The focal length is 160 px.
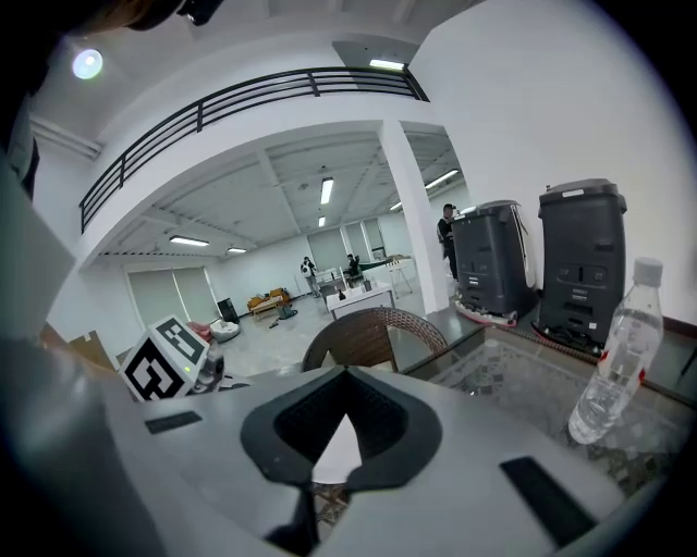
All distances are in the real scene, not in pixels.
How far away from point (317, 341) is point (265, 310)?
17.569 ft

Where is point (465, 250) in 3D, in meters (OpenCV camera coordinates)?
(1.044, -0.299, 1.271)

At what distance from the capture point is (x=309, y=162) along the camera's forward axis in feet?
7.21

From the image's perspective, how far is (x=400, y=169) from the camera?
5.004ft

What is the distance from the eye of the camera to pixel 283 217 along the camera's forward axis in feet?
13.09

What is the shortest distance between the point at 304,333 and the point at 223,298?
12.149 ft

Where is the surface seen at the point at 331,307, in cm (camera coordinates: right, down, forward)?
(-16.5, 22.8, 159.5)

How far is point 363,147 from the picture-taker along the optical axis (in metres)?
2.16

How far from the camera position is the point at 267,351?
2.65m

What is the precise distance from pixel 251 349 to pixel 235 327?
5.039 ft

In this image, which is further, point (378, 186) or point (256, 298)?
point (256, 298)

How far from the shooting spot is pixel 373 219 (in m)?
4.77

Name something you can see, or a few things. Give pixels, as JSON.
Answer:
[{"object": "plate", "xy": [337, 454]}, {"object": "clear water bottle", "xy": [612, 353]}]

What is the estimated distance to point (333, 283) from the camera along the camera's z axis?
3.75 metres

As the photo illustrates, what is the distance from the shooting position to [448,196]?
166.21 inches

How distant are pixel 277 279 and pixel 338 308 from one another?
3.96 m

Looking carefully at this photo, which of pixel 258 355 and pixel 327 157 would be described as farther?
pixel 258 355

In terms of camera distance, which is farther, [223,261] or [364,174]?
[223,261]
